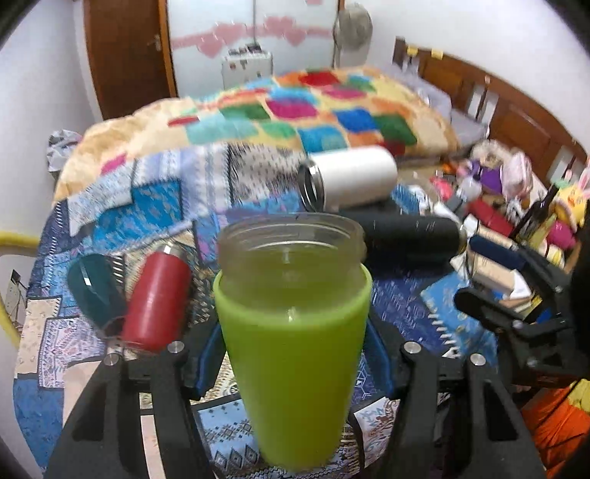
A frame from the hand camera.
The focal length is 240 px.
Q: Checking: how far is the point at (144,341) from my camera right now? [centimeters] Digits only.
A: 16.4
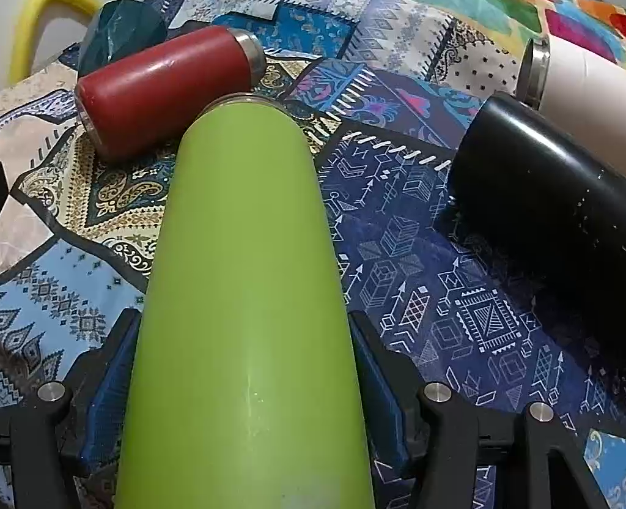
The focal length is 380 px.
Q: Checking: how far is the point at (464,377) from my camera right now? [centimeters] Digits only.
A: 13.7
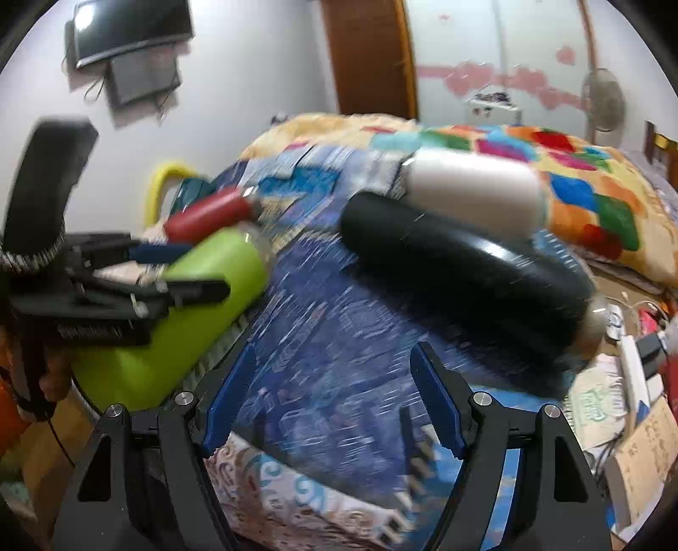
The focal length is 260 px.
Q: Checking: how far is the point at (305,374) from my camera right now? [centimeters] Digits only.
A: 15.4
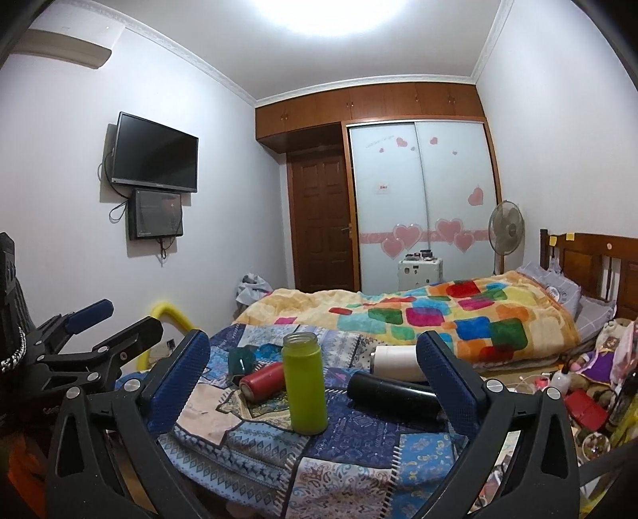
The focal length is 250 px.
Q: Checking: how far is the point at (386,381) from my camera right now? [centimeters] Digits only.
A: 40.3
